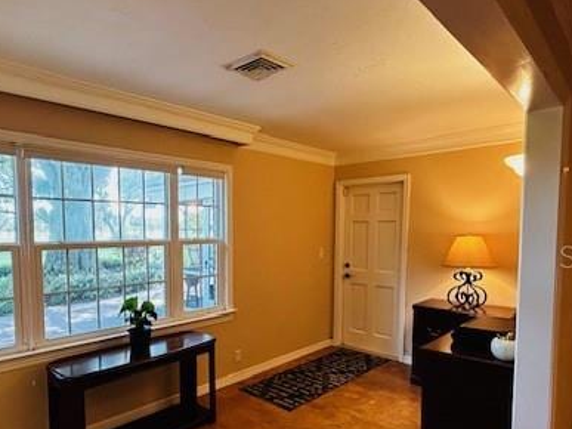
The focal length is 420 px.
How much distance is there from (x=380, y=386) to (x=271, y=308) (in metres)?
1.22

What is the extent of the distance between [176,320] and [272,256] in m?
1.30

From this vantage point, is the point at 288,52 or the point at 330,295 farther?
the point at 330,295

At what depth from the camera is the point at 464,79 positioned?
2.79 meters

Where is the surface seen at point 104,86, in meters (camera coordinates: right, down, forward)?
(-1.15, -0.80, 2.60)

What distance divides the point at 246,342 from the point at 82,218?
197cm

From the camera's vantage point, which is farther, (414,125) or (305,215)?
(305,215)

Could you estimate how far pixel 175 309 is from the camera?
3.25 meters

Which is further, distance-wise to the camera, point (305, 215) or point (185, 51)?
point (305, 215)

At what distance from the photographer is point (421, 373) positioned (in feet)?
8.49

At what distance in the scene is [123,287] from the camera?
292cm

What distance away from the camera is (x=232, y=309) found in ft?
12.2

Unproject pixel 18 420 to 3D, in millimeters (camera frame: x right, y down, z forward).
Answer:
(-1622, 1251, 2252)

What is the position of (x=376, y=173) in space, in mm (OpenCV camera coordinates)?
(933, -412, 4803)

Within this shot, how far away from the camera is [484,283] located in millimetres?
4168

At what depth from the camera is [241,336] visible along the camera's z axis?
3846mm

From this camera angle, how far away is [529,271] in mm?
2134

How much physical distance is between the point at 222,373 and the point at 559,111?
299 centimetres

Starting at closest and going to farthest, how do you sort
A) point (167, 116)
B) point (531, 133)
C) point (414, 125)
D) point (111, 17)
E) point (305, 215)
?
1. point (111, 17)
2. point (531, 133)
3. point (167, 116)
4. point (414, 125)
5. point (305, 215)

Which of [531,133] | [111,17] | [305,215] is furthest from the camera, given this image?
[305,215]

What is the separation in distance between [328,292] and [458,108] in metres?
2.43

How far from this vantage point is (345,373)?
4.08 meters

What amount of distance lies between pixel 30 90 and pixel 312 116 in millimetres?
2004
